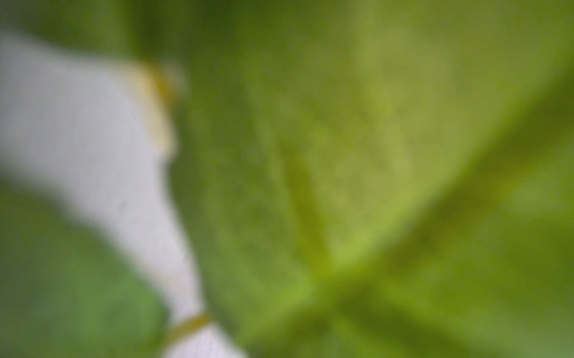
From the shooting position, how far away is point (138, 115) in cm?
7.0

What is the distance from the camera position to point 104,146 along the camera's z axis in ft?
0.20

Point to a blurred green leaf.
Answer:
(341, 155)

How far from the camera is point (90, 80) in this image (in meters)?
0.06

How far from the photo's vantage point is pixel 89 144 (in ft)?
0.19

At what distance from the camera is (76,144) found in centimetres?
5.6

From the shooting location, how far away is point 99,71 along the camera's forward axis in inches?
2.41
